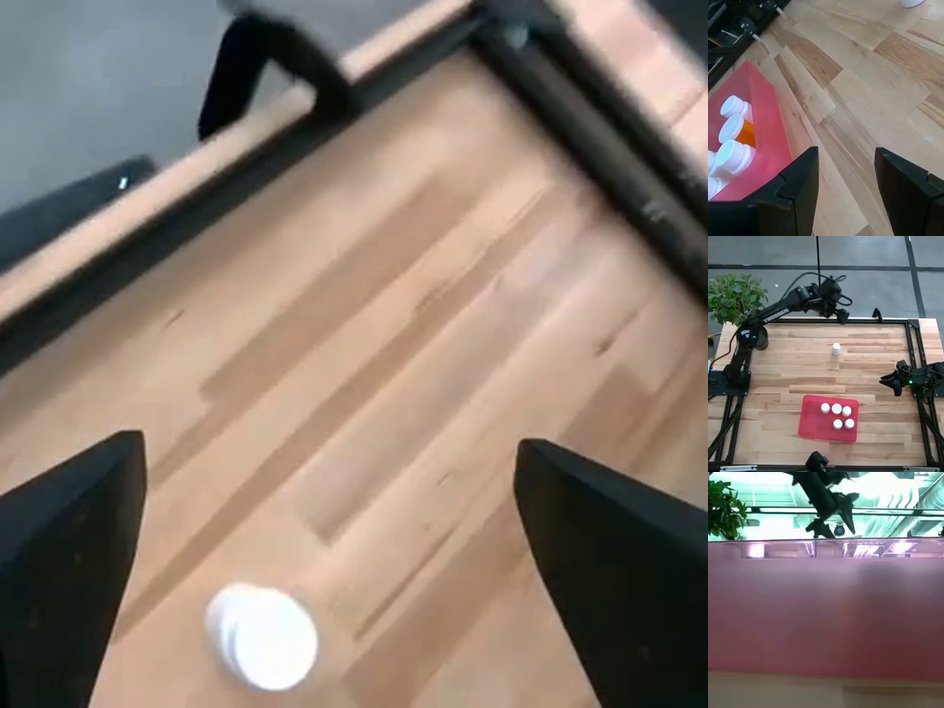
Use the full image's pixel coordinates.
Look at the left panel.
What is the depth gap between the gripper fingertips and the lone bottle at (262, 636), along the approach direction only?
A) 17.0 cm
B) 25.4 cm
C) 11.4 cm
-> C
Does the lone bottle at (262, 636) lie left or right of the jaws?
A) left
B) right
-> A
